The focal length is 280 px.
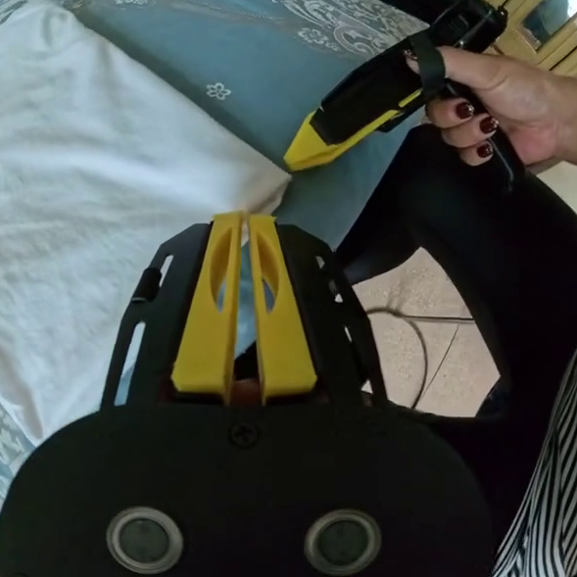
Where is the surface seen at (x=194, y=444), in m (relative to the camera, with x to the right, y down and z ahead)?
(-0.018, 0.033, 0.051)

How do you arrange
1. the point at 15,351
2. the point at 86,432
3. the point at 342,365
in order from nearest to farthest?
the point at 86,432 → the point at 342,365 → the point at 15,351

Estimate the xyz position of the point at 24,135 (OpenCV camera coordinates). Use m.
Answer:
(-0.246, -0.131, 0.150)

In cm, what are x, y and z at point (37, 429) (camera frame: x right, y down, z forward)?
(-18.7, 12.7, 14.7)

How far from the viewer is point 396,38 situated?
31.0cm

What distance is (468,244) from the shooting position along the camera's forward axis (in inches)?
11.90

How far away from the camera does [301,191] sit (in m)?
0.232

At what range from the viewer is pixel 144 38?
18.9 cm

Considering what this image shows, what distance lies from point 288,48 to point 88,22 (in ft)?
0.868

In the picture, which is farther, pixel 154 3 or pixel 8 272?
pixel 154 3

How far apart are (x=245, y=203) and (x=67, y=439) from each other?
0.182m

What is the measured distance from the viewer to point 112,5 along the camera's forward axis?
17.4 centimetres

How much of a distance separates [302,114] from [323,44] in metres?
0.152

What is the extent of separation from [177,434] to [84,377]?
17.1 cm

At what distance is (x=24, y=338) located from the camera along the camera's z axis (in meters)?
0.150

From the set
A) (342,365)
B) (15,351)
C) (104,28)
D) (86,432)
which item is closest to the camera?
(86,432)

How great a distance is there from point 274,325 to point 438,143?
0.359 meters

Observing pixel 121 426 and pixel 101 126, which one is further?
pixel 101 126

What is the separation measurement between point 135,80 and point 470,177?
39.4 cm

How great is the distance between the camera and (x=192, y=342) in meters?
0.072

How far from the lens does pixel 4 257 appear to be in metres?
0.146

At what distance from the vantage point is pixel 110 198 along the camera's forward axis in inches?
7.04

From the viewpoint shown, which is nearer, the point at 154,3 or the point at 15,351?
the point at 15,351
